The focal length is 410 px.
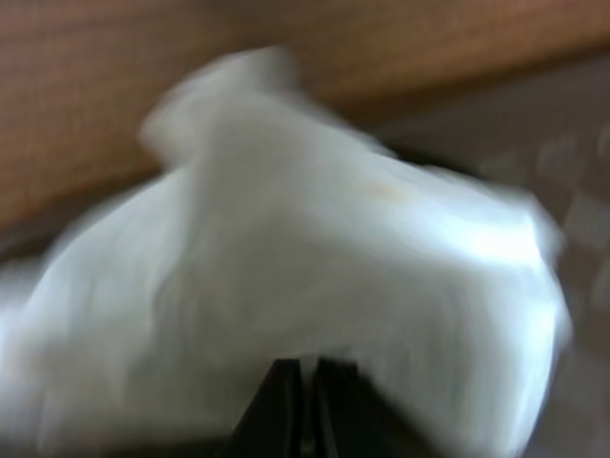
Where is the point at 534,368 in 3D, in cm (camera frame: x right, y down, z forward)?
(5.3, 3.2, 9.4)

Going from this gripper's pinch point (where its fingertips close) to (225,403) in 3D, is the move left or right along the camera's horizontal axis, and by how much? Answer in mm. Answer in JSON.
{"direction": "left", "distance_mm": 18}

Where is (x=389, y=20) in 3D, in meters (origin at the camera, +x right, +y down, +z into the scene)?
(0.025, -0.062, 0.123)

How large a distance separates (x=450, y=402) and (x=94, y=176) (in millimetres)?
108

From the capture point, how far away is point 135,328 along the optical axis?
0.099 metres

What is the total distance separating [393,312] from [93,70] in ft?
0.359

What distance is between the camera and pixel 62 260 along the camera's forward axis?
102 mm

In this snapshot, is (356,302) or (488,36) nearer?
(356,302)

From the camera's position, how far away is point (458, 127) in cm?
11.2

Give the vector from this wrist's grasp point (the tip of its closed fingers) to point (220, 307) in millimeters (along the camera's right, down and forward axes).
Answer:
(-20, -15, 4)

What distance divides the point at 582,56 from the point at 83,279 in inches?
5.88

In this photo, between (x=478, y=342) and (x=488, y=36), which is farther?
(x=488, y=36)

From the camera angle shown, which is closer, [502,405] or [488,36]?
[502,405]

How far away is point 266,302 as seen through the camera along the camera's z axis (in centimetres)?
9.9

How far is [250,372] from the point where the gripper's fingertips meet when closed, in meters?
0.012

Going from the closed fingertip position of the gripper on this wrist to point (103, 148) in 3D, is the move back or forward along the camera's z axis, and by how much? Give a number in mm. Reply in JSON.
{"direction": "forward", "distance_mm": 21}

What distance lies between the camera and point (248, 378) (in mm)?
97

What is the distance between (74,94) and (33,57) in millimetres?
19

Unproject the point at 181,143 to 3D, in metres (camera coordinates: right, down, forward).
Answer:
(-0.033, -0.023, 0.111)

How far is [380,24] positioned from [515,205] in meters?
0.066

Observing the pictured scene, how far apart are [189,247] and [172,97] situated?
0.047 m

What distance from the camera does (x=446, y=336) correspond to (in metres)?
0.094

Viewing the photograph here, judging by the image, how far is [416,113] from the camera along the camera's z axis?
0.116 metres

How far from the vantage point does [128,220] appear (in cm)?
10.3

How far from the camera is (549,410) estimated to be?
0.315ft
